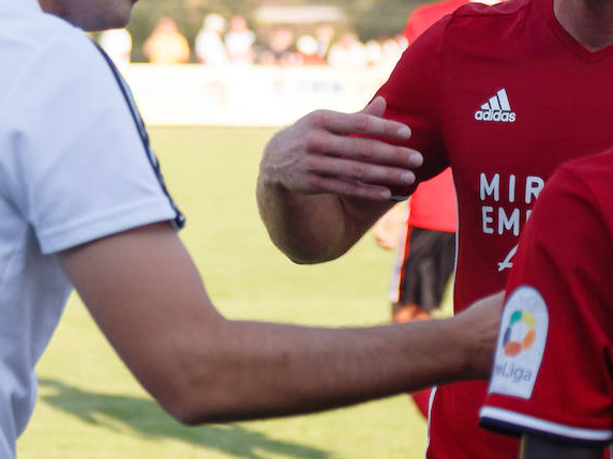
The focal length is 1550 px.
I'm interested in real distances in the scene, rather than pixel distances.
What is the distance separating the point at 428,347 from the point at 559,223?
1.31 feet

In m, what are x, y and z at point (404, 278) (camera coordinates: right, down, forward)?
(0.50, 0.25, 7.93)

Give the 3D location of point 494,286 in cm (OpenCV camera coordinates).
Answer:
(39, 12, 326)

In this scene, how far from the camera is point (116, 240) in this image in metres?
2.12

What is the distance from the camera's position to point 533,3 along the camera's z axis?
3.47 meters

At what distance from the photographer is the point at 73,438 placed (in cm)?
778

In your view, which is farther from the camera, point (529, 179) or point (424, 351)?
point (529, 179)

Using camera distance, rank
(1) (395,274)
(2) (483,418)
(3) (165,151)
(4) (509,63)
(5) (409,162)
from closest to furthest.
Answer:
(2) (483,418)
(5) (409,162)
(4) (509,63)
(1) (395,274)
(3) (165,151)

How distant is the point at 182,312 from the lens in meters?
2.16

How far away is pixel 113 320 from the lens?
2164 mm

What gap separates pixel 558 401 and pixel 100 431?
6095mm

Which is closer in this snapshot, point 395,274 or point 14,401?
point 14,401

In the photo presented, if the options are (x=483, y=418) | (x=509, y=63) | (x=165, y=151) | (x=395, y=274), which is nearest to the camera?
(x=483, y=418)

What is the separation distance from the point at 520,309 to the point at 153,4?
5576cm

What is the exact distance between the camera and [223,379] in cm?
221

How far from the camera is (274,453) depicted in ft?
24.7

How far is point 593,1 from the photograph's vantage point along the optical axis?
10.9 ft

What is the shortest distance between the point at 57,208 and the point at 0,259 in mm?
134

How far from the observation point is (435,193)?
758 centimetres

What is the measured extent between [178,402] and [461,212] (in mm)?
1292

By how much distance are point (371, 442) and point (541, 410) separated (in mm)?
5748

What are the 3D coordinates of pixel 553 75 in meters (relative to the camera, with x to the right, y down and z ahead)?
(0.53, -0.33, 3.29)

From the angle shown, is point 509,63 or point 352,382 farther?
point 509,63
